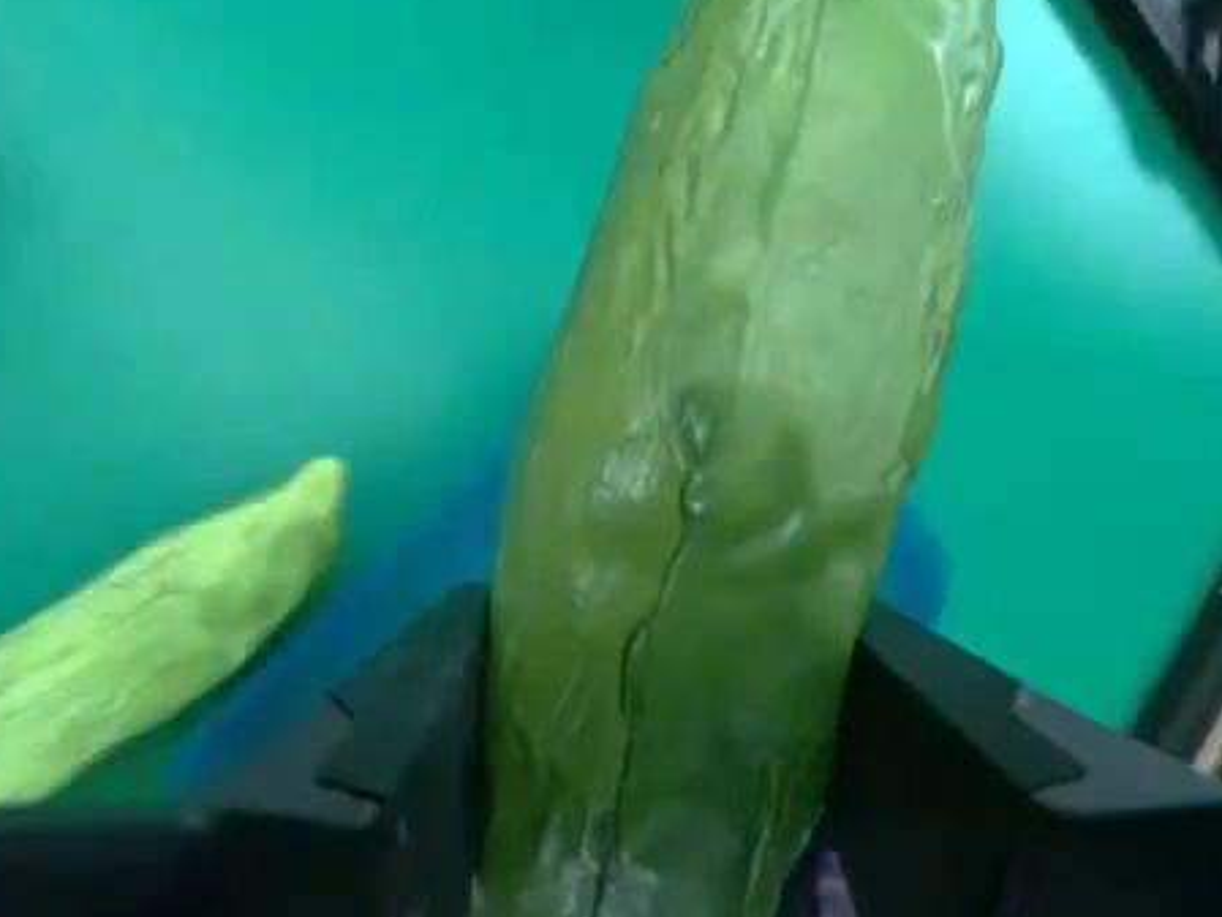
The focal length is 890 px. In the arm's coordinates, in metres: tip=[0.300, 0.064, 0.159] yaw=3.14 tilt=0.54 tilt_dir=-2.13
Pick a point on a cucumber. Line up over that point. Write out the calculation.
Cucumber: at (749, 444)
Where the gripper would land: (653, 618)
Gap right in the image ~ -0.003 m
Gap up in the image ~ 0.018 m
Image right, in the arm's axes = (cos(yaw), sin(yaw)) = (cos(3.14), sin(3.14)) = (-1.000, 0.002)
Image up, in the arm's axes = (-sin(yaw), cos(yaw)) = (-0.002, -1.000)
Move = gap right * image right + gap up * image up = -0.003 * (-1.000, 0.002) + 0.018 * (-0.002, -1.000) = (0.003, -0.018) m
Goal = tip + move = (0.300, 0.064) + (0.003, -0.018) = (0.303, 0.046) m
Distance to move = sqrt(0.003**2 + (-0.018)**2) = 0.018 m
Lined up already (within 0.02 m)? 0.018 < 0.02, so yes
